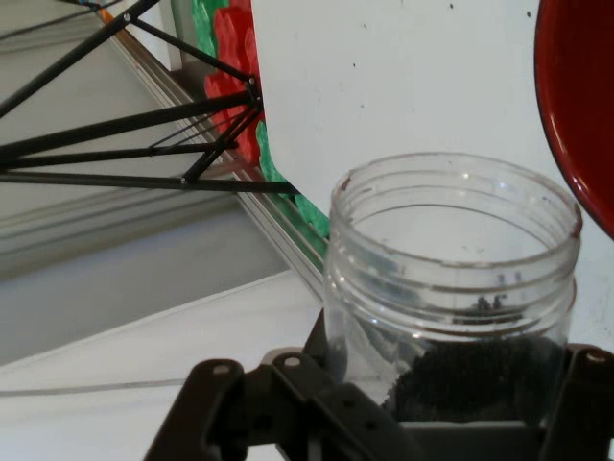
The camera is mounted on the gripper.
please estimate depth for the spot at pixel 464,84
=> 0.383 m
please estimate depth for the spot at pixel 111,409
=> 0.716 m
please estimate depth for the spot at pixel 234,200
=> 1.117 m
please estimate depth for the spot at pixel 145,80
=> 1.801 m
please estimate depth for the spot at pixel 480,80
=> 0.368 m
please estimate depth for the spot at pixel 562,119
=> 0.242 m
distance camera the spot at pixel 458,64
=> 0.383 m
